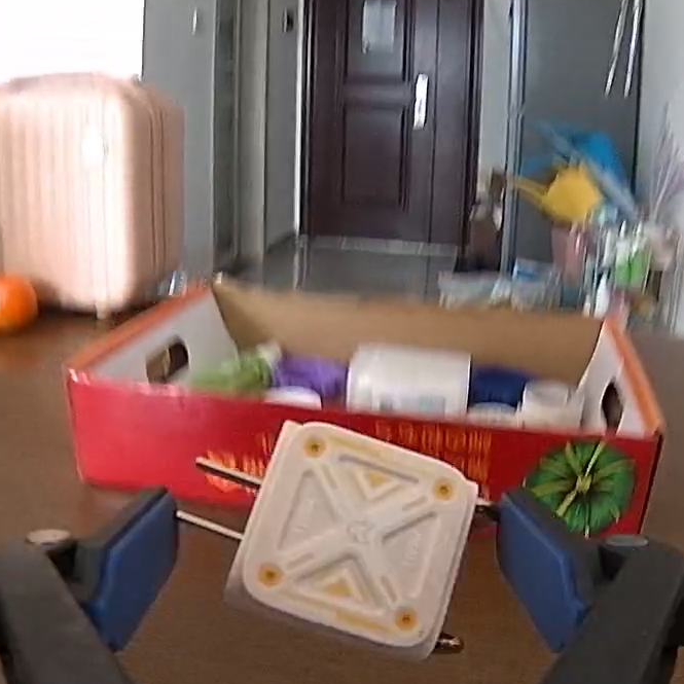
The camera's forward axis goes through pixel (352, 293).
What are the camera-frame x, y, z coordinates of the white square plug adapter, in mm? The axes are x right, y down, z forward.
[2, 37, 129]
